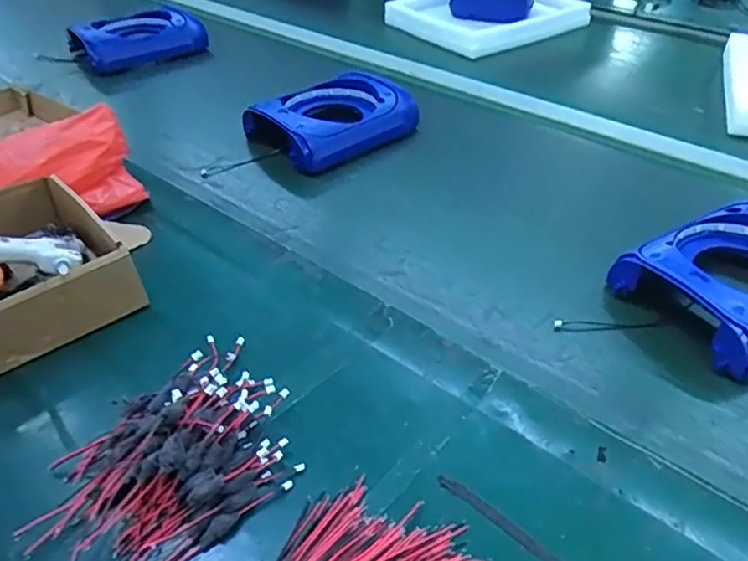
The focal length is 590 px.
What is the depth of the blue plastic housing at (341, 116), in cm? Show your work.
Edge pixels: (249, 141), (403, 89)
Physical size ≈ 24.6 cm
Size in pixels = √((403 − 249)² + (141 − 89)²) = 163 px
Distance = focal length × physical size ÷ size in pixels = 590 × 24.6 ÷ 163 = 89.0 cm
